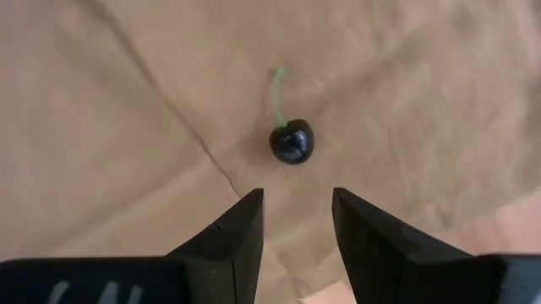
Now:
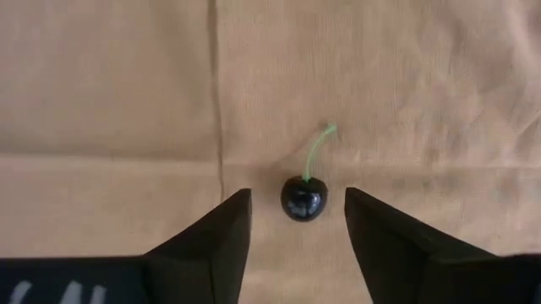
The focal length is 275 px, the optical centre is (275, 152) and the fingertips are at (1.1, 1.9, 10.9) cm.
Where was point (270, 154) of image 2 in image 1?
[244, 124]
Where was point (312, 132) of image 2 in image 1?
[266, 84]
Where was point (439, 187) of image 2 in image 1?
[402, 63]
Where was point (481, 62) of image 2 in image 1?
out of view
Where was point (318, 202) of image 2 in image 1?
[305, 137]
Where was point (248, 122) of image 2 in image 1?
[211, 109]
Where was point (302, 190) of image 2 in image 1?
[286, 136]
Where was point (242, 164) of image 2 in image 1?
[228, 146]
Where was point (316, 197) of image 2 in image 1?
[301, 134]
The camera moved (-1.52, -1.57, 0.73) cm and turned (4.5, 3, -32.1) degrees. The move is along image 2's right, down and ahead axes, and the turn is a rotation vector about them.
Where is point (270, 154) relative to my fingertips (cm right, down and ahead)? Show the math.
Same point in image 1: (244, 124)
Lens distortion: small
Corrected for the turn = (244, 124) rotated by (-4.5, -3, 32.1) degrees = (244, 128)
Parallax in x = 244 - 270 = -26 px
Pixels from centre = 244 - 275 = -31 px
Depth = (focal length * move right - pixels from centre * move ahead) / parallax = (275 * (-1.52) - (-31) * 0.73) / (-26) = (-418 - (-22.63)) / (-26) = -395.37 / (-26) = 15.2 cm
Right of the camera = (x - centre x) * depth / focal length = (270 - 275) * 15.2 / 275 = -0.3 cm
Down from the camera = (y - centre y) * depth / focal length = (154 - 152) * 15.2 / 275 = 0.1 cm
From the fingertips = (right, down, depth) - fingertips = (-0.3, 0.1, 15.2) - (1.1, 1.9, 10.9) = (-1.4, -1.8, 4.3) cm
Would the fingertips close on that exact spot? no
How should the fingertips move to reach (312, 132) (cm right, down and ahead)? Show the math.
Same point in image 1: (266, 84)
Lens distortion: small
Corrected for the turn = (266, 84) rotated by (-4.5, -3, 32.1) degrees = (284, 107)
Parallax in x = 284 - 312 = -28 px
Pixels from centre = 284 - 275 = 9 px
Depth = (focal length * move right - pixels from centre * move ahead) / parallax = (275 * (-1.52) - 9 * 0.73) / (-28) = (-418 - 6.57) / (-28) = -424.57 / (-28) = 15.2 cm
Right of the camera = (x - centre x) * depth / focal length = (312 - 275) * 15.2 / 275 = 2.0 cm
Down from the camera = (y - centre y) * depth / focal length = (132 - 152) * 15.2 / 275 = -1.1 cm
From the fingertips = (right, down, depth) - fingertips = (2.0, -1.1, 15.2) - (1.1, 1.9, 10.9) = (0.9, -3.0, 4.3) cm
Would the fingertips close on that exact spot? no
